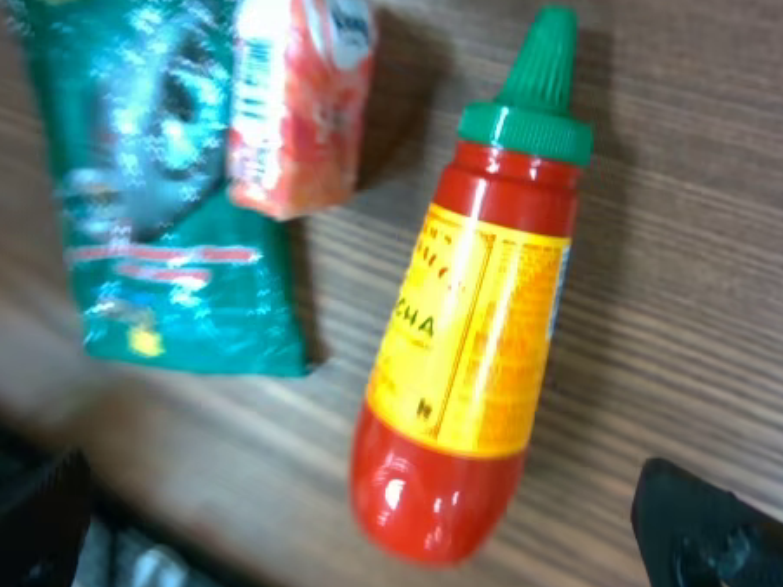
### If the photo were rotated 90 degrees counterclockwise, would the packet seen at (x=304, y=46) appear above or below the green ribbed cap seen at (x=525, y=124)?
below

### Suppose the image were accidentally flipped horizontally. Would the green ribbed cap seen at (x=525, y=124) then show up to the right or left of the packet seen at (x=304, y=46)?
left

